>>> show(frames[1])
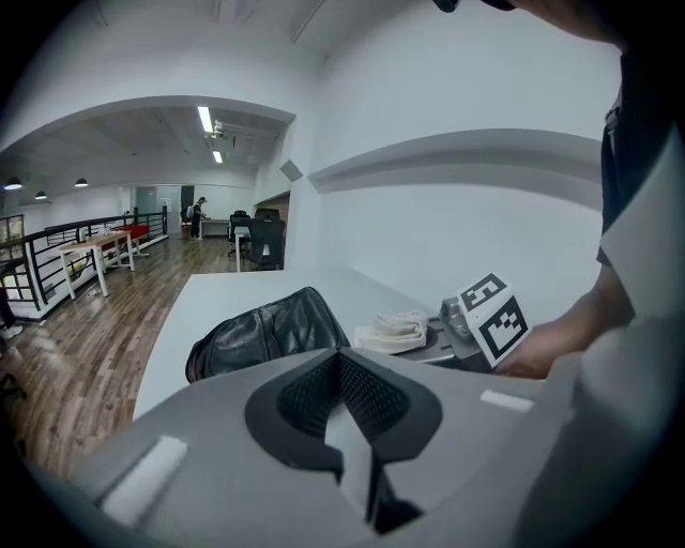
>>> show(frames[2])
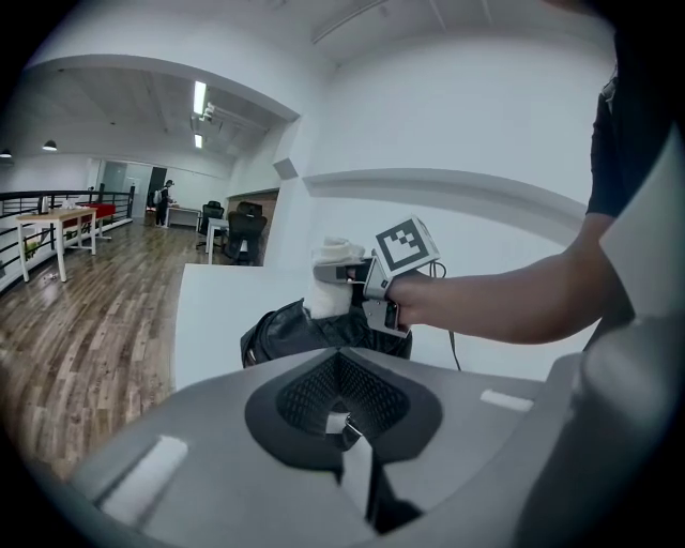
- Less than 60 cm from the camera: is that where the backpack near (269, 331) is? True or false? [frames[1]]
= true
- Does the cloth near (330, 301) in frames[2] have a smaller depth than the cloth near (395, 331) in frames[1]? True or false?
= false
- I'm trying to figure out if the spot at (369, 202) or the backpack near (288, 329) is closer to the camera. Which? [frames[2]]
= backpack near (288, 329)
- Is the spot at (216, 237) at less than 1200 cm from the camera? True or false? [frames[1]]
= true
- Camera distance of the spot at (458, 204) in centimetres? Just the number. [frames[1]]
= 58.0
